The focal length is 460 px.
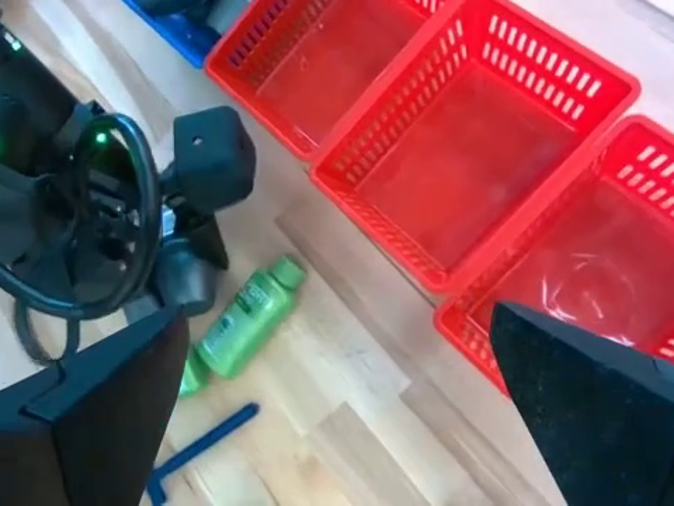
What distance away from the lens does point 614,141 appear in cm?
24.8

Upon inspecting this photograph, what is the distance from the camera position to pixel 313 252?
33.8cm

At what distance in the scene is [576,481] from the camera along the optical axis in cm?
8.4

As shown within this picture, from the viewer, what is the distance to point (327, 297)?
0.33 meters

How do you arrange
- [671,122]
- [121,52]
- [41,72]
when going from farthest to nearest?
[121,52] > [671,122] > [41,72]

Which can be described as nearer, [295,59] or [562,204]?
[562,204]

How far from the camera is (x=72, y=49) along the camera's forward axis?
16.64 inches

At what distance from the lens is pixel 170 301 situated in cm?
32.3

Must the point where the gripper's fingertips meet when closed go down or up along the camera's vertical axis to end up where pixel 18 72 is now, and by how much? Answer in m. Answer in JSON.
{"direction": "up", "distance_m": 0.105}

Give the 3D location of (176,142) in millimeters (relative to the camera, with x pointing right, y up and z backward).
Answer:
(-89, 61, -246)

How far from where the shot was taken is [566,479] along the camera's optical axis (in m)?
0.09

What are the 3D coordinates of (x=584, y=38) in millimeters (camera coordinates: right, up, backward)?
(161, 140, -307)

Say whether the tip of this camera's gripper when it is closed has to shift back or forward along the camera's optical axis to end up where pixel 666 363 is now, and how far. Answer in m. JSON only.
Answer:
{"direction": "back", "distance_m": 0.033}

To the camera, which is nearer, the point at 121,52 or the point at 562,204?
the point at 562,204

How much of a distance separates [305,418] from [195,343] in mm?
103

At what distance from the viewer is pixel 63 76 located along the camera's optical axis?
42.2cm

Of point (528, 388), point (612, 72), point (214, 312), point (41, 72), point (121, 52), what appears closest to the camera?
point (528, 388)

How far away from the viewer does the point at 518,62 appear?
0.967 feet

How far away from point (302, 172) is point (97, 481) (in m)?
0.30

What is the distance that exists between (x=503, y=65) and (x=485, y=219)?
0.334 ft

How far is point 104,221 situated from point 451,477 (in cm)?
26.0

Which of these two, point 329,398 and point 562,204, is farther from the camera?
point 329,398

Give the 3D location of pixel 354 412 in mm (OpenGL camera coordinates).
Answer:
(12, -110, -318)

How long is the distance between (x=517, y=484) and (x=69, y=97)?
0.34 meters

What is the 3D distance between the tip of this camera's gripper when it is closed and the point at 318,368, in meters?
0.23

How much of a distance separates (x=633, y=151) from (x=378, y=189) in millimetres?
151

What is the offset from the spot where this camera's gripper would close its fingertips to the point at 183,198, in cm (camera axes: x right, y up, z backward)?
(-9.0, 4.9, -14.3)
